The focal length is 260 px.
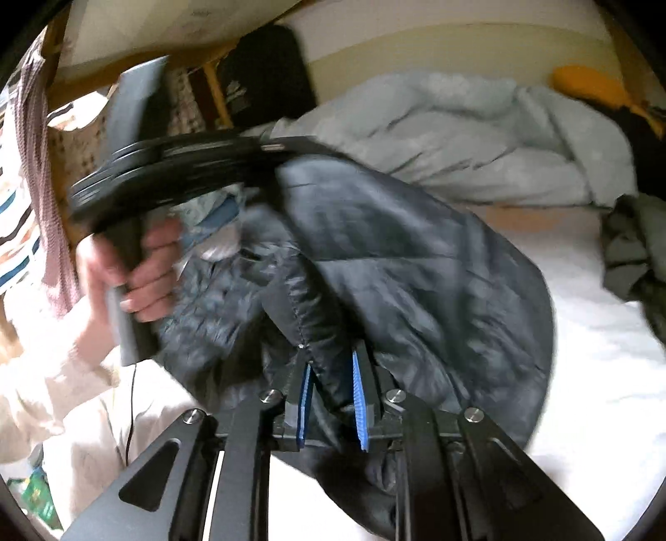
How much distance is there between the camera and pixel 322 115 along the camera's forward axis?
638 mm

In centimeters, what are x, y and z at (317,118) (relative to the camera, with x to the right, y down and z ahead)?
(-4.6, -48.1, 65.4)

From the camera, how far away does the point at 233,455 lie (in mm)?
48

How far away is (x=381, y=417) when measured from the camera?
0.068 meters

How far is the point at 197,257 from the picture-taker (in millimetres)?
420

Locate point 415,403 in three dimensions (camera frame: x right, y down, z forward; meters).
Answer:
(0.025, 0.038, 0.070)

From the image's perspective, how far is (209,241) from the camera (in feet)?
2.452

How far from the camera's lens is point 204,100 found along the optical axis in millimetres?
997

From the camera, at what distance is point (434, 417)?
0.065 m

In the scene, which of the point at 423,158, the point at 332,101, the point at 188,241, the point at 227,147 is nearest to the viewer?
the point at 227,147

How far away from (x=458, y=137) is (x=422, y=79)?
8.45 inches

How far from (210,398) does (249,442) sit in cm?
23.2

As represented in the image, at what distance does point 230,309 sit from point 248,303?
0.029 metres

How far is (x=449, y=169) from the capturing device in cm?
42.3

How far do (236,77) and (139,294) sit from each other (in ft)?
4.360

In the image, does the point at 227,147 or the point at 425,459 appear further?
the point at 227,147

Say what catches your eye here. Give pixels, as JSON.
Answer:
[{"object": "dark quilted puffer jacket", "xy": [416, 258]}, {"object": "white bed sheet", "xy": [604, 354]}]

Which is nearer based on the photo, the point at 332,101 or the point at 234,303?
the point at 234,303
